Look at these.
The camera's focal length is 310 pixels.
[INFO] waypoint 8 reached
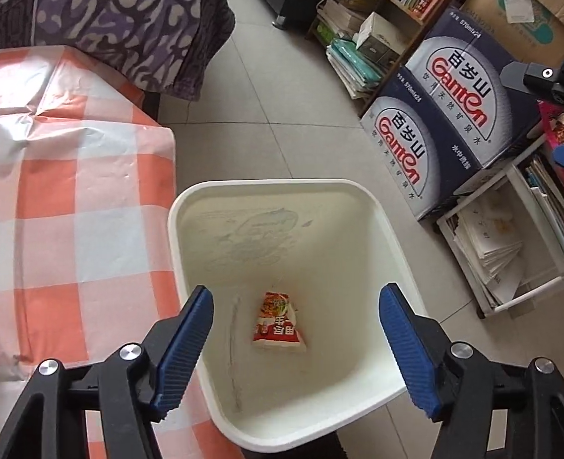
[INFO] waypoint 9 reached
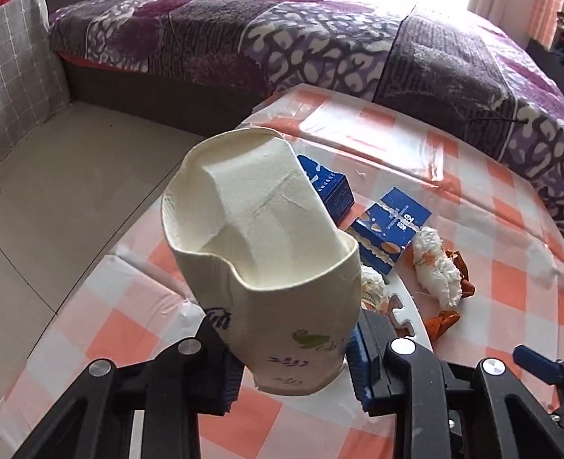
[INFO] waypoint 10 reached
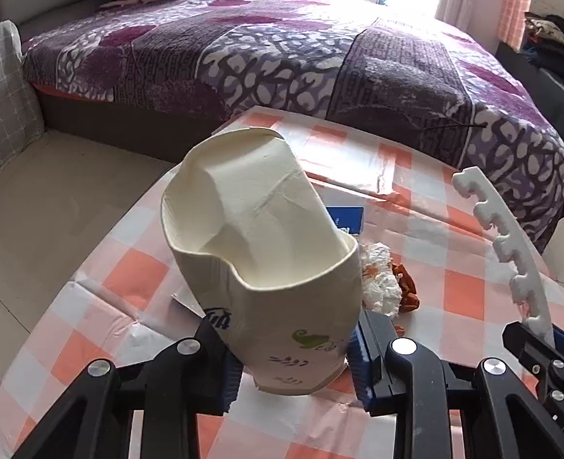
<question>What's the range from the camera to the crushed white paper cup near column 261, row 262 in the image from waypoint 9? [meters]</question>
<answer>The depth is 0.068 meters.</answer>
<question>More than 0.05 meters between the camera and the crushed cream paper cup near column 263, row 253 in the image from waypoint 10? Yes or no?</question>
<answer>Yes.</answer>
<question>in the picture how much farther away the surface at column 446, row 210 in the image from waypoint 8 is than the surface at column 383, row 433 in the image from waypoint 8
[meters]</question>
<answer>0.282 meters, approximately.</answer>
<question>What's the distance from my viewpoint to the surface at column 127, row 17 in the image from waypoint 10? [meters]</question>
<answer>0.877 meters or so.</answer>
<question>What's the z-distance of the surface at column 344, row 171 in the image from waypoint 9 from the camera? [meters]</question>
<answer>The depth is 0.356 meters.</answer>
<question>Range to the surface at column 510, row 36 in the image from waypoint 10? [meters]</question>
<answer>Estimated at 1.324 meters.</answer>
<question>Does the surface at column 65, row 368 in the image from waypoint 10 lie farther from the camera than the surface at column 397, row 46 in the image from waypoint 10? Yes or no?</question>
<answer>No.</answer>
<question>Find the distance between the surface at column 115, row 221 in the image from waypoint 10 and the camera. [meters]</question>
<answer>The depth is 0.665 meters.</answer>
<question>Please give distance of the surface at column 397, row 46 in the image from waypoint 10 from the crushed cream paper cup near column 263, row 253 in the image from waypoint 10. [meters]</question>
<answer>~0.750 meters</answer>
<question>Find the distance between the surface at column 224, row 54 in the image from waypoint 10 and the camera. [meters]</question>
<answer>Estimated at 0.534 meters.</answer>
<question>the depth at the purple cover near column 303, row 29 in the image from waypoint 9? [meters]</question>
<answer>It's about 0.495 meters away.</answer>
